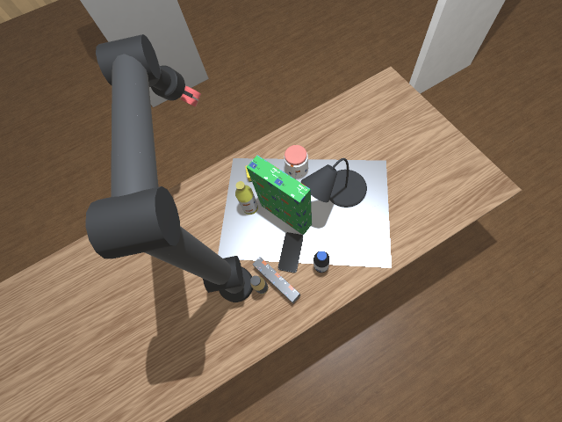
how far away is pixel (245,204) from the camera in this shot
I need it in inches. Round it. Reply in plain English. It's roughly 45 in from the lens.
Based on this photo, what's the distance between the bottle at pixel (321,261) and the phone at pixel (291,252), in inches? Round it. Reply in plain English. Close to 6 in.
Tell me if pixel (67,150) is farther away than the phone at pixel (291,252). yep
